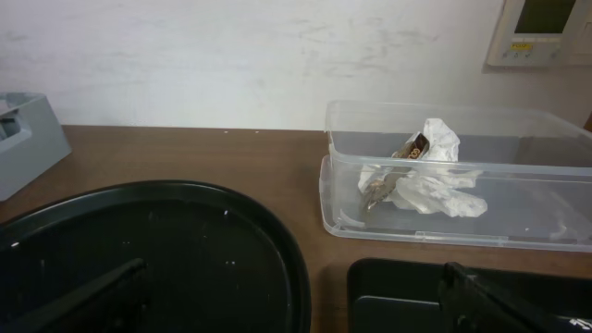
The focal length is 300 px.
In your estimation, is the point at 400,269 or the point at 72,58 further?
the point at 72,58

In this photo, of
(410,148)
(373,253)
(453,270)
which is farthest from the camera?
(410,148)

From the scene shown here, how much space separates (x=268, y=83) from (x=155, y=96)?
9.13 inches

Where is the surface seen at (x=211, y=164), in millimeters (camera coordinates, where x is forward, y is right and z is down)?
(503, -137, -2)

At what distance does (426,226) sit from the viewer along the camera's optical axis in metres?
0.346

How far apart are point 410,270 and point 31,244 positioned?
40.1 cm

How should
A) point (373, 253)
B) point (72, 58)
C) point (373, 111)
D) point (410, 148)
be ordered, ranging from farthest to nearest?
point (72, 58) > point (373, 111) > point (410, 148) > point (373, 253)

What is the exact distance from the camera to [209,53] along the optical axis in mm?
561

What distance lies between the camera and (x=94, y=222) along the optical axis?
1.199 feet

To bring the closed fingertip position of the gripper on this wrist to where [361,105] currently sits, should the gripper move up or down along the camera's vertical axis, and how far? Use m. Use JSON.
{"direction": "up", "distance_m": 0.125}

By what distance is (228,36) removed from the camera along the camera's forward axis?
0.545 meters

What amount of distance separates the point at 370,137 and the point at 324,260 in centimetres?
23.2

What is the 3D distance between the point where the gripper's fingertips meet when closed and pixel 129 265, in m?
0.048

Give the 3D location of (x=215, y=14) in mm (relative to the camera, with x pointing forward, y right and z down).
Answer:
(528, -137, -267)

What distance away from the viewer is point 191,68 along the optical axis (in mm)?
575

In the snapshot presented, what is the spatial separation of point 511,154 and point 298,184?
0.345m

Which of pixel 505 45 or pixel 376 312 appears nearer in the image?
pixel 376 312

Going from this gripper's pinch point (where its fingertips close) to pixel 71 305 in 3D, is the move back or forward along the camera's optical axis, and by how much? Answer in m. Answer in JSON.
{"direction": "back", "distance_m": 0.031}

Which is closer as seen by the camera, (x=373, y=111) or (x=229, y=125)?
(x=373, y=111)

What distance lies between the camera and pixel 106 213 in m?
0.381

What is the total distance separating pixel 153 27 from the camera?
0.541 m

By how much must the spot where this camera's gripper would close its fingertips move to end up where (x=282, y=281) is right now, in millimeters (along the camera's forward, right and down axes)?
(198, -10, 79)

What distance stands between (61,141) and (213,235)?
0.366 meters

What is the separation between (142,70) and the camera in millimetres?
581

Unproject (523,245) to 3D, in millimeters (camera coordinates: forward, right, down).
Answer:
(339, 262, 91)

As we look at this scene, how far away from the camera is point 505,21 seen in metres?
0.505
